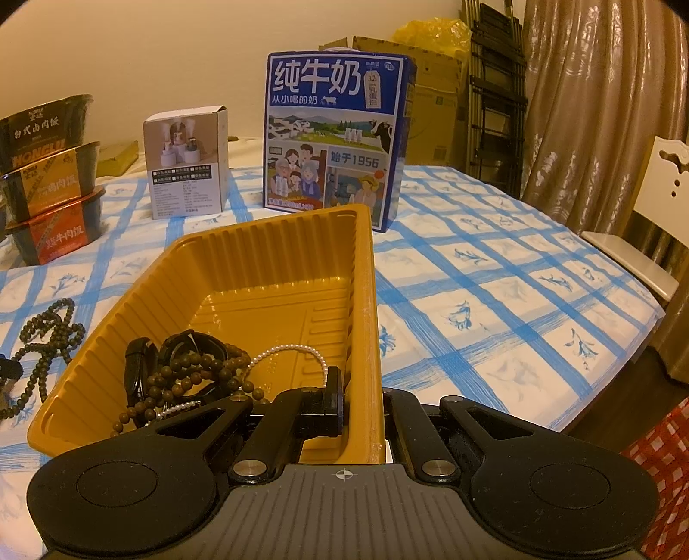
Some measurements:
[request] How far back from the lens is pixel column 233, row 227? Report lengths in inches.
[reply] 12.3 in
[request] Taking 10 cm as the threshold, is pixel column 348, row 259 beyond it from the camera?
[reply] yep
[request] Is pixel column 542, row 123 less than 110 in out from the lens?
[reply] yep
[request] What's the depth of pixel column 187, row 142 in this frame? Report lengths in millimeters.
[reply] 436 mm
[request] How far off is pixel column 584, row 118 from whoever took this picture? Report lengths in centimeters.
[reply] 106.8 cm
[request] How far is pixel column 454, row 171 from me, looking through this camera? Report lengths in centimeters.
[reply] 96.7 cm
